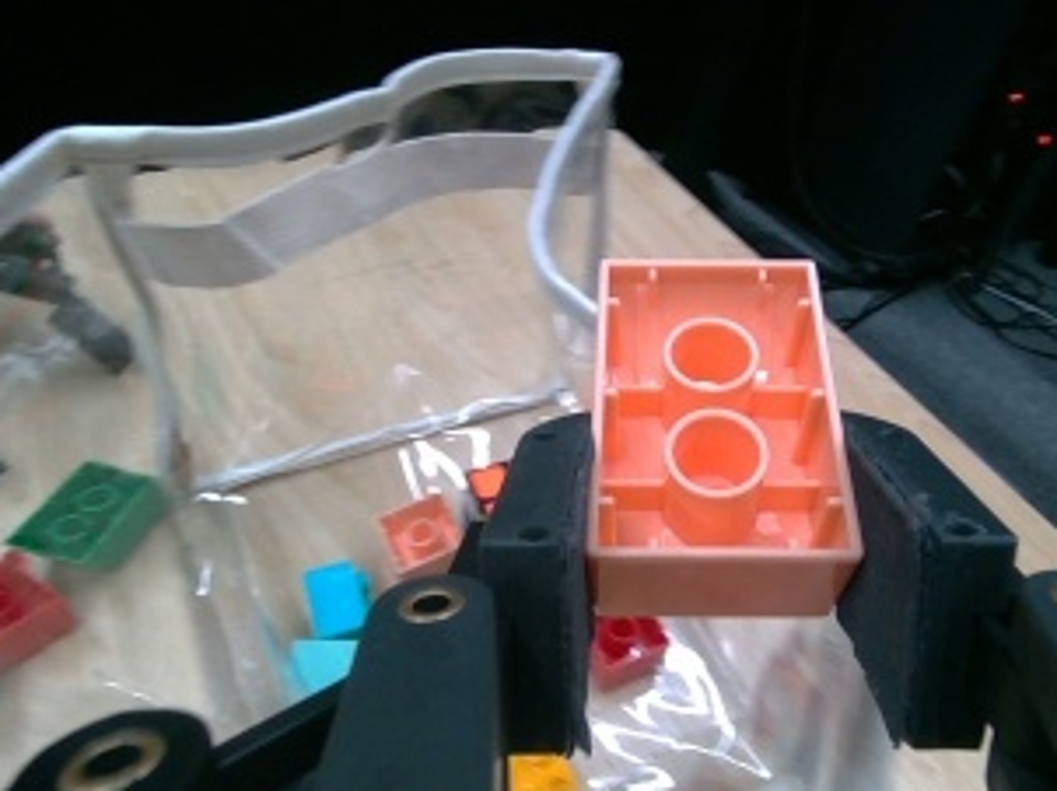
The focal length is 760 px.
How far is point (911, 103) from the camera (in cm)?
151.1
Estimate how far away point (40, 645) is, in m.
0.286
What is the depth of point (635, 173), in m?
0.642
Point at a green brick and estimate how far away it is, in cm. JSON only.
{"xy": [92, 519], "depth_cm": 31.2}
